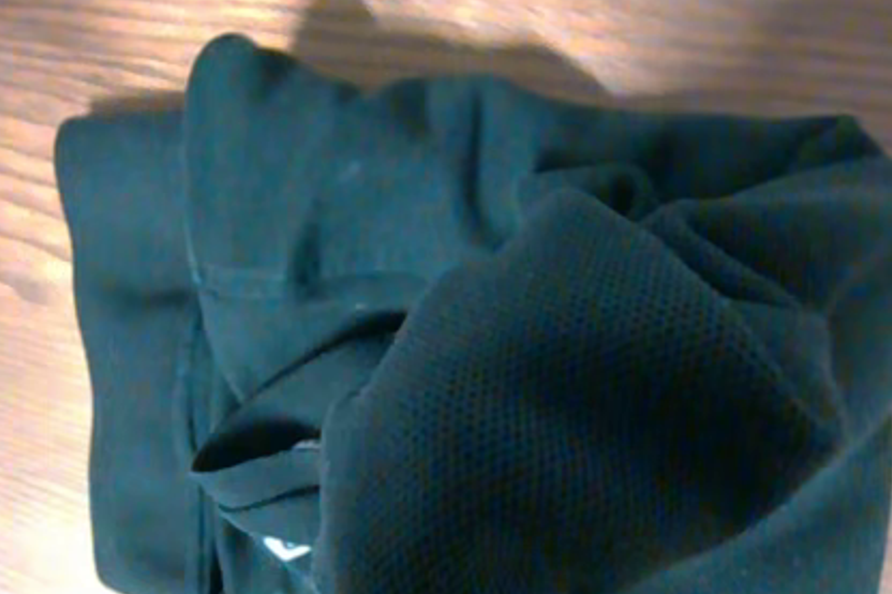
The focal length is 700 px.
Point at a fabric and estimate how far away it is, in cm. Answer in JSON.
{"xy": [502, 327], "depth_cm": 8.9}
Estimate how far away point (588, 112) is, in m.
0.20
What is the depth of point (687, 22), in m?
0.19
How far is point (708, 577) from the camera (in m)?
0.17
